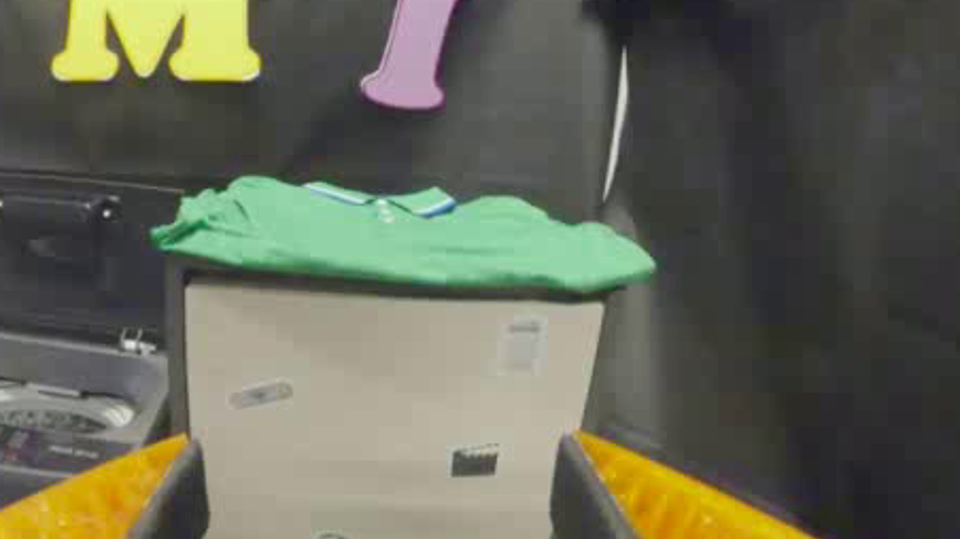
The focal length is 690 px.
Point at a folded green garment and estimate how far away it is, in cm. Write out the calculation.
Pixel: (410, 238)
Edge pixels: (174, 221), (650, 257)
Span in pixels = √((650 − 174)² + (257 − 221)²) = 477 px
Physical span ≈ 41.8 cm
Depth = focal length × physical span / span in pixels = 690 × 41.8 / 477 = 60.5 cm
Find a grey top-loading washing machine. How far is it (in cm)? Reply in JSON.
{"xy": [1, 438], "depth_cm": 55.3}
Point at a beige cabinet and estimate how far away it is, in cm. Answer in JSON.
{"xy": [379, 510], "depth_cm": 57.0}
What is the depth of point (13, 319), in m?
0.819
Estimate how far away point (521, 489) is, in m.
0.581
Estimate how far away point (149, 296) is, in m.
0.837
